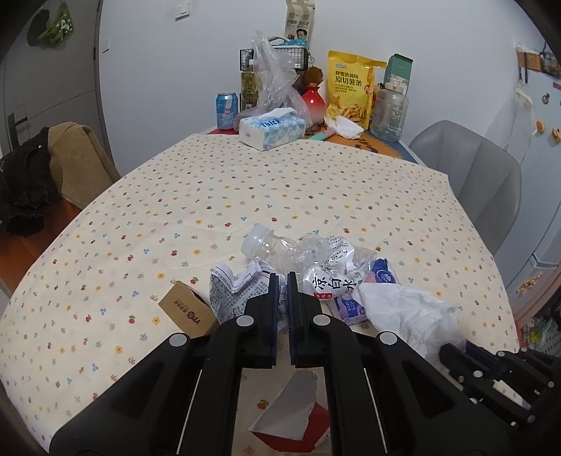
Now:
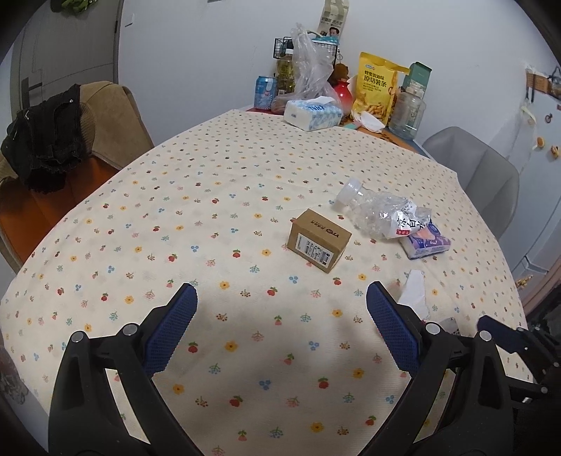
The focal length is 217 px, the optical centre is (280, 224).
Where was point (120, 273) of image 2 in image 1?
[57, 327]
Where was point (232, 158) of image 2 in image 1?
[164, 200]
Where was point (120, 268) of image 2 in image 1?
[57, 323]
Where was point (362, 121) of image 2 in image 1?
[336, 128]
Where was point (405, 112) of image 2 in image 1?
[386, 111]
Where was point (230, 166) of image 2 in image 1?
[157, 211]
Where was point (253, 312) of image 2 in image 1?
hidden
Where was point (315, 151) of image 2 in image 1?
[260, 177]
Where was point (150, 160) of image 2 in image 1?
[94, 210]
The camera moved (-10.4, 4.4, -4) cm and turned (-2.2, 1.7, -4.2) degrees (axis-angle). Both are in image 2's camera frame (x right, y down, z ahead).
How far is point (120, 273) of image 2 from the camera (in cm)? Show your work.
Match in image 1: (57, 327)
Lens distortion: too large to triangulate
Estimated depth ≈ 14.6 cm
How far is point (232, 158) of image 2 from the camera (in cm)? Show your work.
Match in image 1: (164, 200)
Lens distortion: too large to triangulate
Estimated depth ≈ 32.4 cm
